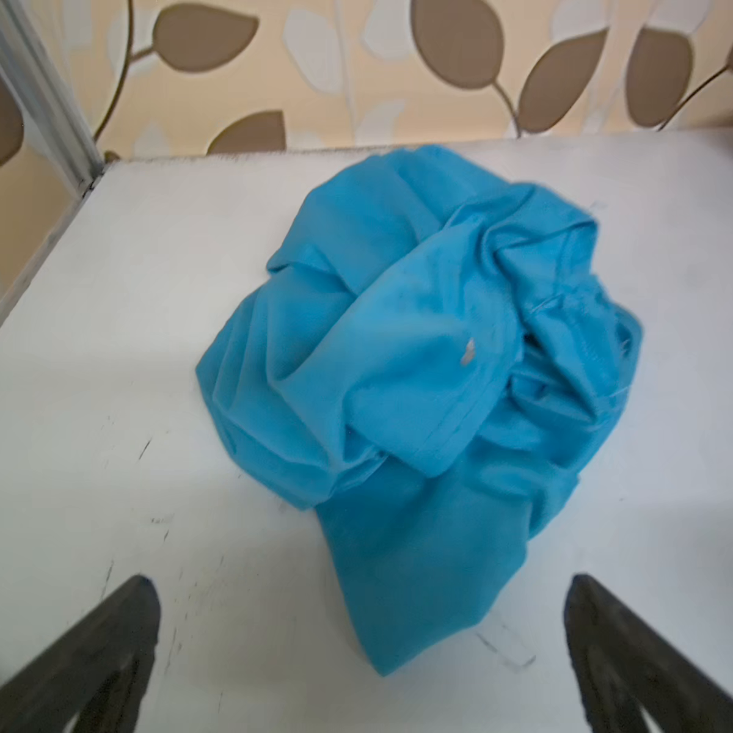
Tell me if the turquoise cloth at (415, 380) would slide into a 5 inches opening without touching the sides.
nope
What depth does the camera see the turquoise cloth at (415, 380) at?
7.7 inches
